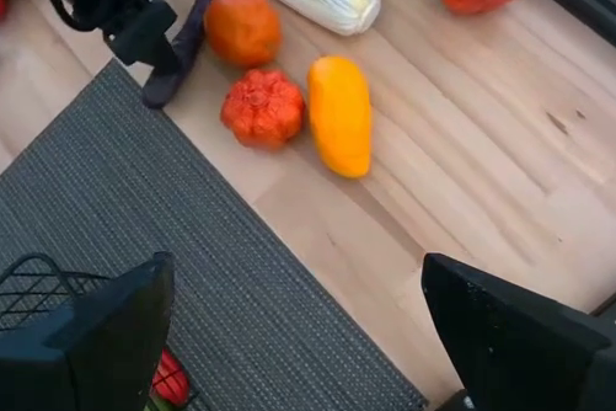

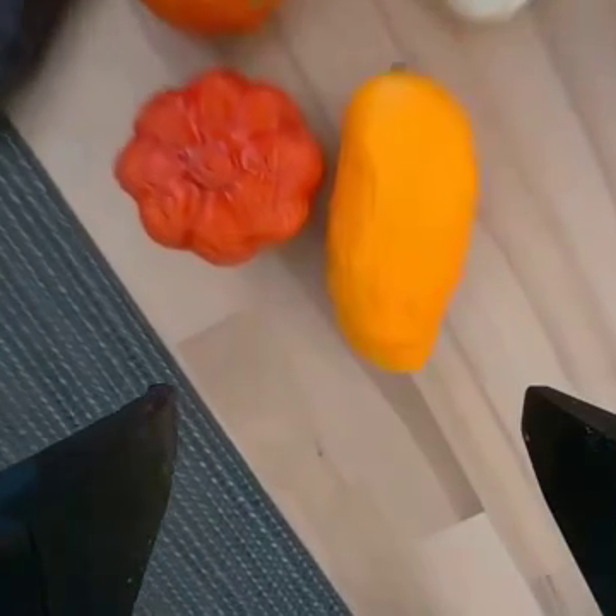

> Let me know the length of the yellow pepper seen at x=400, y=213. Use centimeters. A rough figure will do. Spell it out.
twelve centimetres
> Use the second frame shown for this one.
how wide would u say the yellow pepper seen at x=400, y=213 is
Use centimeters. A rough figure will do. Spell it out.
six centimetres
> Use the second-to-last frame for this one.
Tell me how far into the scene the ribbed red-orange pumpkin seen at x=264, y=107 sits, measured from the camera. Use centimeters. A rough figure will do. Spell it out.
thirty-six centimetres
